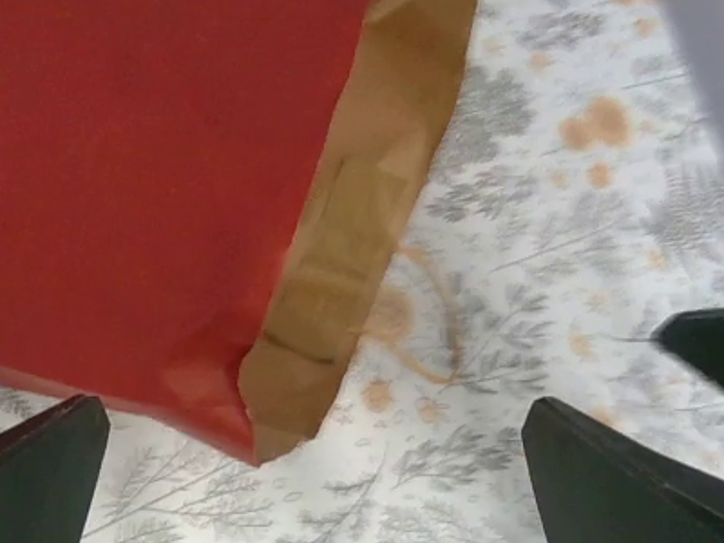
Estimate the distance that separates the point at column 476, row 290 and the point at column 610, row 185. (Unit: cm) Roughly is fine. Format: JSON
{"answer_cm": 16}

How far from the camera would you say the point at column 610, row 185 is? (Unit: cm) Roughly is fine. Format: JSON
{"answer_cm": 57}

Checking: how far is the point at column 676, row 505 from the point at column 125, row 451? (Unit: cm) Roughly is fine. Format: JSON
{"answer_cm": 34}

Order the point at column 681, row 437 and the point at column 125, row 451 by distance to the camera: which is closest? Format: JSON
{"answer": "point at column 125, row 451"}

